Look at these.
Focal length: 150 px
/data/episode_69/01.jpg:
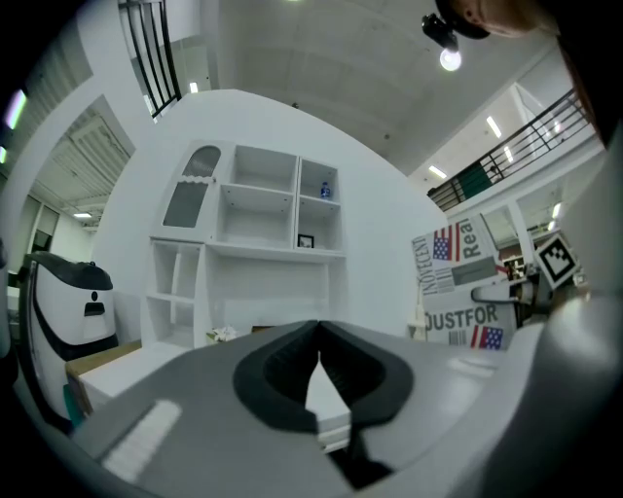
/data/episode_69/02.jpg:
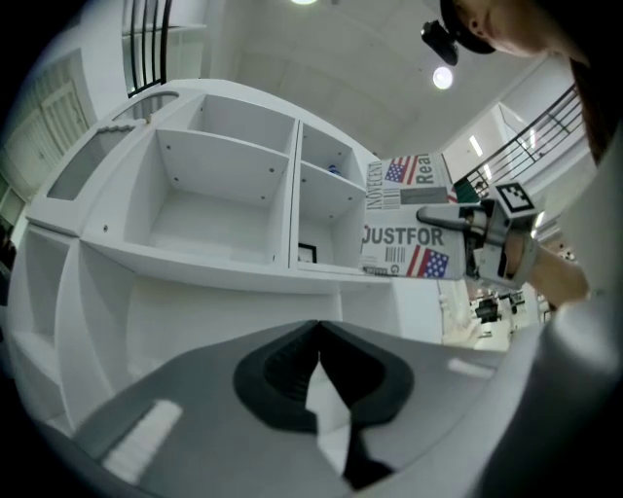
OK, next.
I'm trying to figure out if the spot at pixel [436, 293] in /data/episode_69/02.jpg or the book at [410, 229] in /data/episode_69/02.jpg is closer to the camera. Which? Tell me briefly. Should be the book at [410, 229] in /data/episode_69/02.jpg.
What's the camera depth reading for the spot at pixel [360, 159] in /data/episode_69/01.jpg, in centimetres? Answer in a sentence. It's 158.3 cm away.
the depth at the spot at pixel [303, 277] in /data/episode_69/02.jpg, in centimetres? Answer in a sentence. Its depth is about 28.8 cm.
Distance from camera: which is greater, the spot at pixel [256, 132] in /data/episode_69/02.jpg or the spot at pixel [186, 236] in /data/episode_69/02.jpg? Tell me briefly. Looks like the spot at pixel [256, 132] in /data/episode_69/02.jpg.
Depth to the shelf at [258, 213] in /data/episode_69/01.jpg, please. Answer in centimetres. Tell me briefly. Roughly 104.8 cm from the viewpoint.
